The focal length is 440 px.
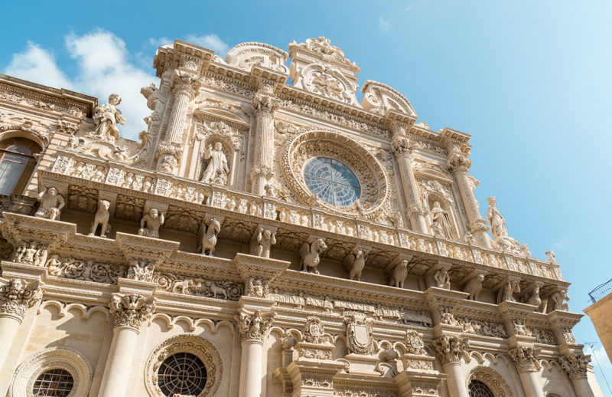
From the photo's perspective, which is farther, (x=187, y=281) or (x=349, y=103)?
(x=349, y=103)

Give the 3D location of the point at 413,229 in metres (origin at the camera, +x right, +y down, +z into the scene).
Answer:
(3.41, 0.98, 13.85)

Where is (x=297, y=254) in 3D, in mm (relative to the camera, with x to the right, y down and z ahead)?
(-202, 1412, 10977)

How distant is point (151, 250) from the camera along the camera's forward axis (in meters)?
8.86

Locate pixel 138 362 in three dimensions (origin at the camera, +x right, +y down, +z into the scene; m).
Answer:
(-3.07, 2.99, 7.99)

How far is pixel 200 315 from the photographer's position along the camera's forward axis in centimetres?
895

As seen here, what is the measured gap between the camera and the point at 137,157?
37.8 ft

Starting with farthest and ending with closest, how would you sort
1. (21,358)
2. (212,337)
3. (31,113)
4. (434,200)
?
(434,200) → (31,113) → (212,337) → (21,358)

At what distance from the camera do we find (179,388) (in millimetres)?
8219

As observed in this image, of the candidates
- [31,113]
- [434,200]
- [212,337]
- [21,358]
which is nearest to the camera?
[21,358]

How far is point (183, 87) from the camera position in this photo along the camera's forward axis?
1313 cm

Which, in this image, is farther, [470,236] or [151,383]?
[470,236]

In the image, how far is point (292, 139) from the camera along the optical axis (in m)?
14.3

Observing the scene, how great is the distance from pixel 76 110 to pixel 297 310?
840cm

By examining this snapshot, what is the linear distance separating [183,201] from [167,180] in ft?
2.75

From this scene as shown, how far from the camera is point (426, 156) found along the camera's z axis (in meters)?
17.1

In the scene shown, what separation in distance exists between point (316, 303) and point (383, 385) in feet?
7.42

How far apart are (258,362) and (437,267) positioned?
18.9 feet

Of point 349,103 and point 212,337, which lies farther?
point 349,103

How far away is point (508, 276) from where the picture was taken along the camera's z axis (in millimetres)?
12469

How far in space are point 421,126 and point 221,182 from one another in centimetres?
984

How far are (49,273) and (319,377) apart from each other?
5.51 metres

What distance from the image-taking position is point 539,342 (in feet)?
40.4
